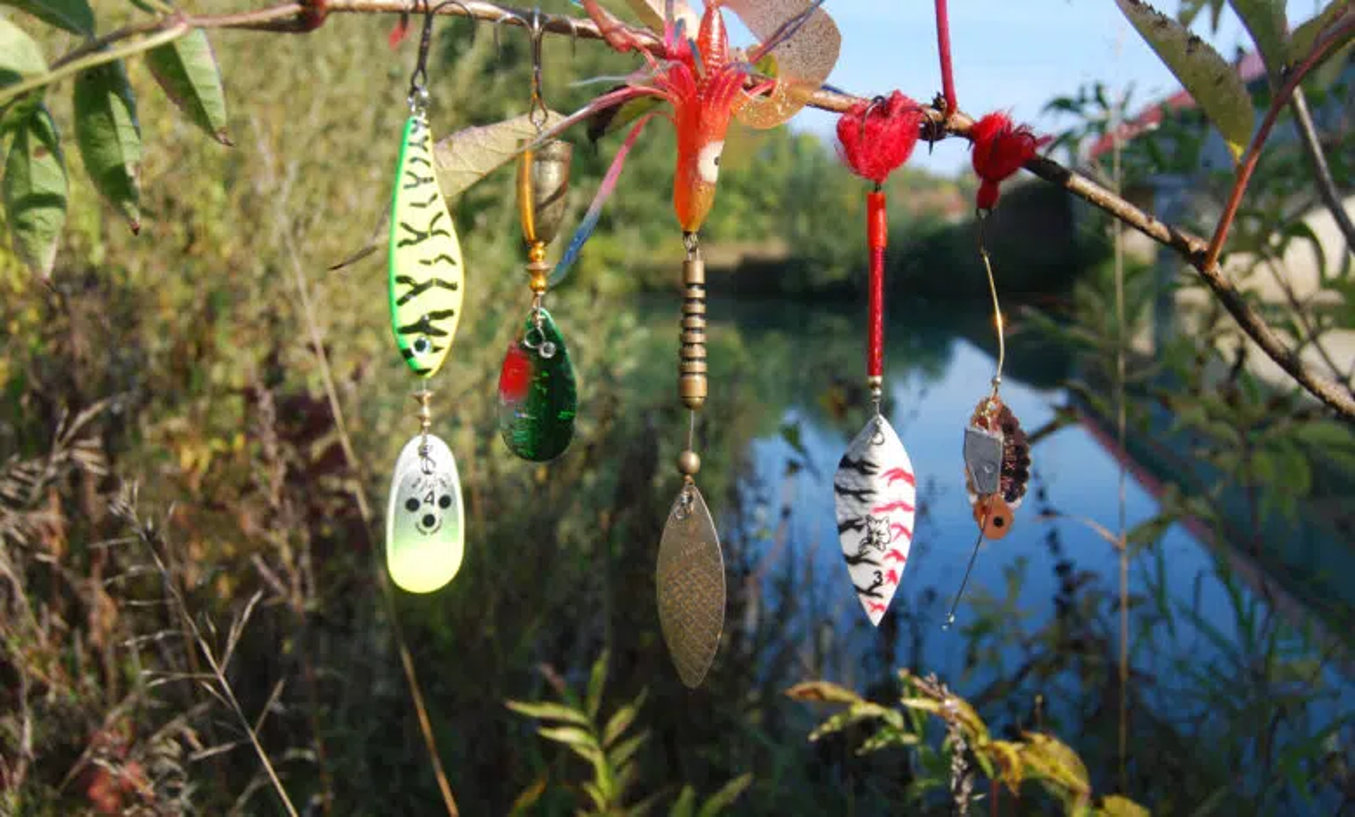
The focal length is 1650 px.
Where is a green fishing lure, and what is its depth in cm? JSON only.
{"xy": [424, 256], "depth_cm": 36.9}
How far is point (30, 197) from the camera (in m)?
0.339
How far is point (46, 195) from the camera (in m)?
0.340
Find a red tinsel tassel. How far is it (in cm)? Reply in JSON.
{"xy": [999, 153], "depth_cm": 37.6}
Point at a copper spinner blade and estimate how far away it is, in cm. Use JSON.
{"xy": [690, 586], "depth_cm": 39.4}
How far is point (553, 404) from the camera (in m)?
0.411
